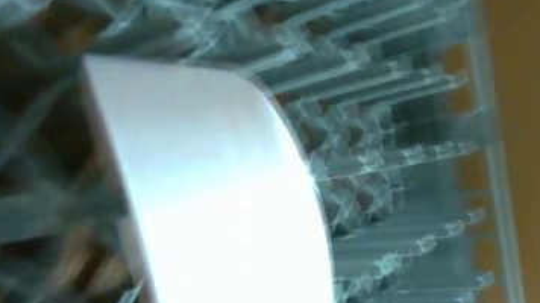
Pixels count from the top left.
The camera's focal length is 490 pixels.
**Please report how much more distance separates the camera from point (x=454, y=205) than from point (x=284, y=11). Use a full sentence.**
From the camera, point (x=454, y=205) is more distant than point (x=284, y=11) by 3.2 inches.

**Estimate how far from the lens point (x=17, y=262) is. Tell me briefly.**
In camera coordinates, point (x=17, y=262) has a depth of 7.8 inches.

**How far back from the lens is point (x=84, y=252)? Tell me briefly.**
Along the camera's viewing axis, point (x=84, y=252) is 8.6 inches out.

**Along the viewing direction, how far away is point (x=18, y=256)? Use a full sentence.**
From the look of it, point (x=18, y=256) is 7.9 inches from the camera.

